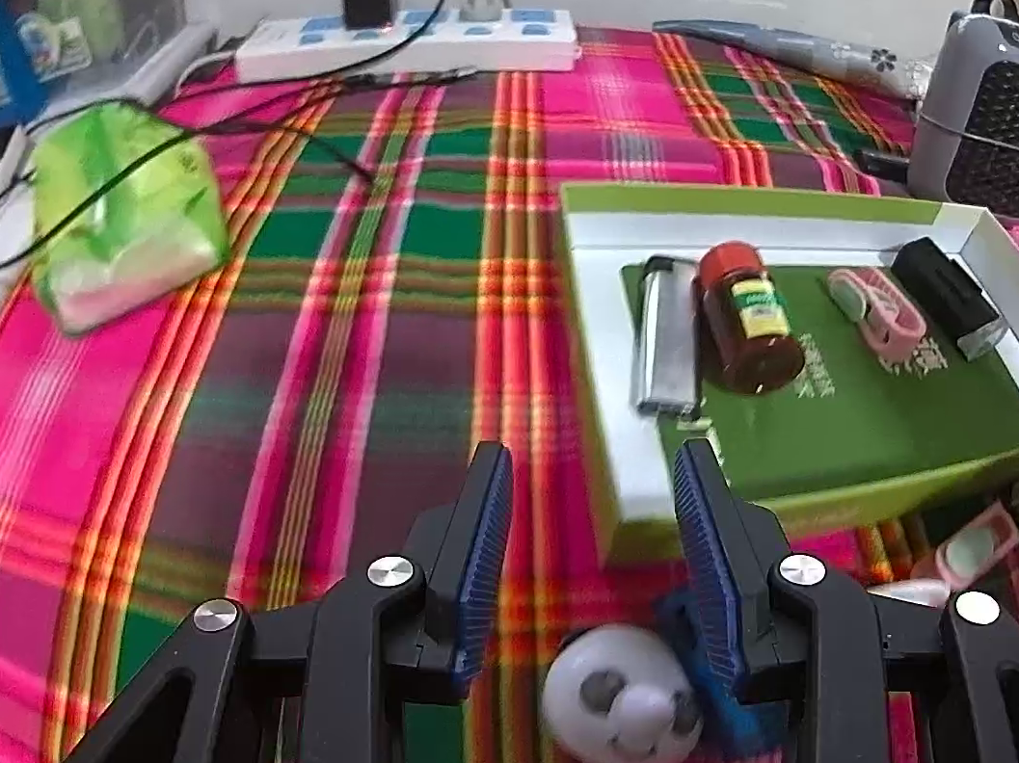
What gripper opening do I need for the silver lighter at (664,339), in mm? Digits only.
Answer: 23
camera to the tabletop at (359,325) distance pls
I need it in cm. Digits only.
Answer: 22.1
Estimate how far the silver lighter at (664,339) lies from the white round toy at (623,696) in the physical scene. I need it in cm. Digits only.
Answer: 12.8
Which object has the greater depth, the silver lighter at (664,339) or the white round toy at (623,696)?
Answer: silver lighter
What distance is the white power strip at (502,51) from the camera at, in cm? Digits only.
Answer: 38.8
